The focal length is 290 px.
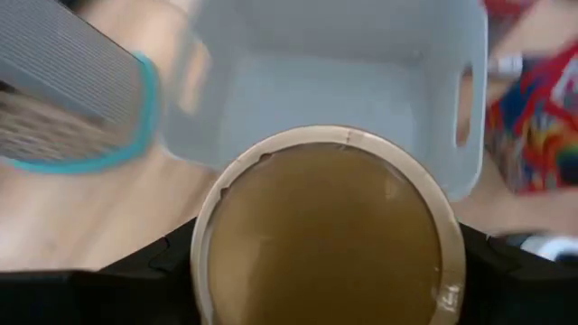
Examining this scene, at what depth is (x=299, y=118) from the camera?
0.260 m

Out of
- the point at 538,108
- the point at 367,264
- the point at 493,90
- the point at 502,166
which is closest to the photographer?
the point at 367,264

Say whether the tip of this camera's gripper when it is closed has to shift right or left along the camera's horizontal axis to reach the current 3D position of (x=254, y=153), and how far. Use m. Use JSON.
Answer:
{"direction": "left", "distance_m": 0.020}

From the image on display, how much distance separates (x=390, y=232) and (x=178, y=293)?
0.050 m

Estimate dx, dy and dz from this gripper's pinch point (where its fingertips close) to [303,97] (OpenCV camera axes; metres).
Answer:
(0.001, -0.080, 0.154)

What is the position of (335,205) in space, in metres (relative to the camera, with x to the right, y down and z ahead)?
(0.011, 0.010, 0.072)

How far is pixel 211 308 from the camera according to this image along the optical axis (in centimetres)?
7.0

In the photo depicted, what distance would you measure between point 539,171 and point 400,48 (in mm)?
134

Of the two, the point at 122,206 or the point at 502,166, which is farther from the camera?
the point at 122,206

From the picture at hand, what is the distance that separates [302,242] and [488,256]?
42mm

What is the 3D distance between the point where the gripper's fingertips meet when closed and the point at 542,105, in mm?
156

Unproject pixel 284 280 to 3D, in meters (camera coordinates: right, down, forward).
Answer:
(-0.002, 0.028, 0.072)

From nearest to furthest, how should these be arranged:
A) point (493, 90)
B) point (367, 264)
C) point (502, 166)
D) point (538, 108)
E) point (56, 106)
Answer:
point (367, 264) < point (538, 108) < point (56, 106) < point (502, 166) < point (493, 90)

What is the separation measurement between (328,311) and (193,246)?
36mm

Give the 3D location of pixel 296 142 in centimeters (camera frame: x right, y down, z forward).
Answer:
(0.1, -0.6, 7.5)

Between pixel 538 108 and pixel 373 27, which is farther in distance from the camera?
pixel 373 27

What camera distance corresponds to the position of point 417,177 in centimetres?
6.8

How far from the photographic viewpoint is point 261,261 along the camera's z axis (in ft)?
0.238

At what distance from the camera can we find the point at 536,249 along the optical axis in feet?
0.441

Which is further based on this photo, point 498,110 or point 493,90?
point 493,90

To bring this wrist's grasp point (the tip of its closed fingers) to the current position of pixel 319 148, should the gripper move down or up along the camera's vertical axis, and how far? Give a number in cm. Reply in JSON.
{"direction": "up", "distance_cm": 2.3}

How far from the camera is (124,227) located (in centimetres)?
25.7

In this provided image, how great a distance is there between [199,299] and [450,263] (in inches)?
2.34

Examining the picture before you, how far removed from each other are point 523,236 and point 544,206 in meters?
0.104

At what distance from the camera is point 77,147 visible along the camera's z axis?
0.243 meters

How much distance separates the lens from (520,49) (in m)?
0.253

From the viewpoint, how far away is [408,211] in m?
0.069
